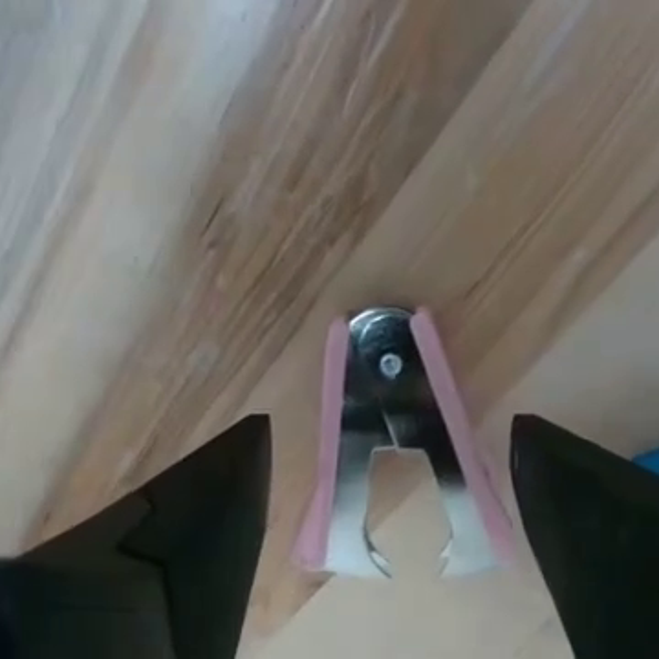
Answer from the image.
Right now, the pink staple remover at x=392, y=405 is 0.6cm from the gripper tips.
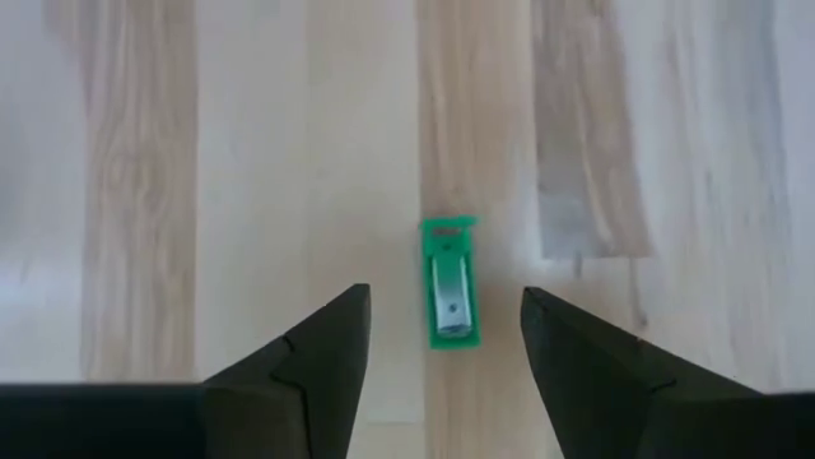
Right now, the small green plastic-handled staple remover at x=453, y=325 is 2.6cm from the gripper tips.
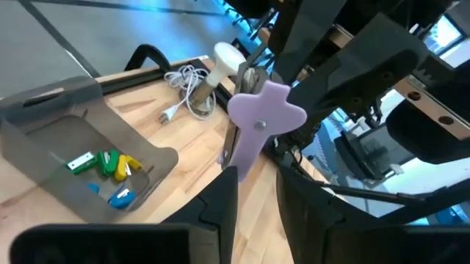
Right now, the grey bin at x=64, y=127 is 38.7cm from the gripper tips.
